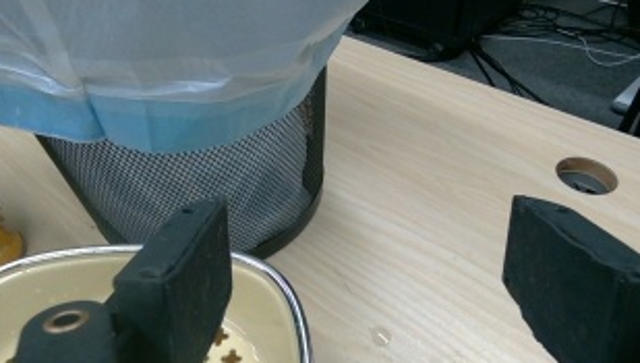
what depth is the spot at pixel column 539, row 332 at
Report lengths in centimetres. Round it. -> about 9 centimetres
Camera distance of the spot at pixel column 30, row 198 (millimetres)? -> about 398 millimetres
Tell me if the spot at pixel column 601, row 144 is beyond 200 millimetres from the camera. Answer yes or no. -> yes
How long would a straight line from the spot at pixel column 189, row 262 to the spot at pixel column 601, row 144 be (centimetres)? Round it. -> about 45 centimetres
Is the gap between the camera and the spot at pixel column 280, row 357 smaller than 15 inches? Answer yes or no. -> yes
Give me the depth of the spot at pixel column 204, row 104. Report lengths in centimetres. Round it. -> about 20 centimetres
